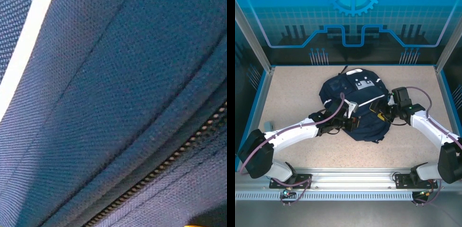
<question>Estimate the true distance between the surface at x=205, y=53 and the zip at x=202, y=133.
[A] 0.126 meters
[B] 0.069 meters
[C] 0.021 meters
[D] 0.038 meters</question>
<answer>C</answer>
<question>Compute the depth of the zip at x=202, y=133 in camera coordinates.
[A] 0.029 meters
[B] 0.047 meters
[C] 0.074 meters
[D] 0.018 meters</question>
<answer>C</answer>
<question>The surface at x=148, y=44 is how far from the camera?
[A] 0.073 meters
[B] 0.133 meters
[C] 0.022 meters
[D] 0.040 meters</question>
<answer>A</answer>
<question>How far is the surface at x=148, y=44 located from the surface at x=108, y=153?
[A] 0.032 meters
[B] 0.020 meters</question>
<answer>A</answer>
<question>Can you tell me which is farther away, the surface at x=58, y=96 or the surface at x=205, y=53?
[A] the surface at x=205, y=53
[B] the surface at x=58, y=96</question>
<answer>B</answer>
